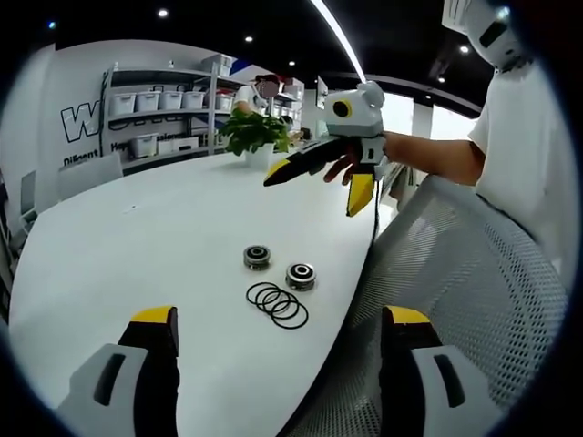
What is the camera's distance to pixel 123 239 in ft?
0.96

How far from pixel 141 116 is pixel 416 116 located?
6.13 metres

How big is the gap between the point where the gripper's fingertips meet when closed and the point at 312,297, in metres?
0.13

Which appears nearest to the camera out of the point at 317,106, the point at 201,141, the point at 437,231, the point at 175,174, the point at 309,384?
the point at 309,384

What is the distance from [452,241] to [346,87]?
618.6cm

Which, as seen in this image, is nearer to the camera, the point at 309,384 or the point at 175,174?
the point at 309,384

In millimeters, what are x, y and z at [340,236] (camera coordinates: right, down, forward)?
(107, 26, 391)

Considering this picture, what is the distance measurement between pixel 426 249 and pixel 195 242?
37.1 centimetres

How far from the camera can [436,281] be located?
5.85 inches

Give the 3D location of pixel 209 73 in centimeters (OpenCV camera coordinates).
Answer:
(-104.9, -197.7, 179.6)

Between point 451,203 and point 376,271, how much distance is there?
16.5cm

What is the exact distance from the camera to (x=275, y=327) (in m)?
0.19

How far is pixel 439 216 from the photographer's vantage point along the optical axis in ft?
0.71

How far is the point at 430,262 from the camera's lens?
181mm

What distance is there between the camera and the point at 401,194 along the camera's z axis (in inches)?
36.87

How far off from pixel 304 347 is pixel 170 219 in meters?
0.39

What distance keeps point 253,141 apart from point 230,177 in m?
0.25

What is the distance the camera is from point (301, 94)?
13.490 ft

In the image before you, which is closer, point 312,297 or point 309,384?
point 309,384

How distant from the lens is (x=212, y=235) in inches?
13.78

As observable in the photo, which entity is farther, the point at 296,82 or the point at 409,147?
the point at 296,82

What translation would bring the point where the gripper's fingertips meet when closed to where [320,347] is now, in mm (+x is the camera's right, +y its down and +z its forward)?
(30, 74, 58)

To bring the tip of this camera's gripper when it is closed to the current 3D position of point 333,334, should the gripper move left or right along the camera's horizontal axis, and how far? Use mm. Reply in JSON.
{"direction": "right", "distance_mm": 48}

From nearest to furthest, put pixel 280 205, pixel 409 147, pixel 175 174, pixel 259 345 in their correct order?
pixel 259 345
pixel 409 147
pixel 280 205
pixel 175 174

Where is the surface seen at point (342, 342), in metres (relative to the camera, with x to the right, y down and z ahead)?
(0.063, 0.142, 0.191)

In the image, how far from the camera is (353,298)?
10.20 inches

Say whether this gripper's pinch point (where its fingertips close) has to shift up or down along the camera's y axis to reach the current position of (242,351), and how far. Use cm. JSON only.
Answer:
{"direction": "down", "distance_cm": 7.3}
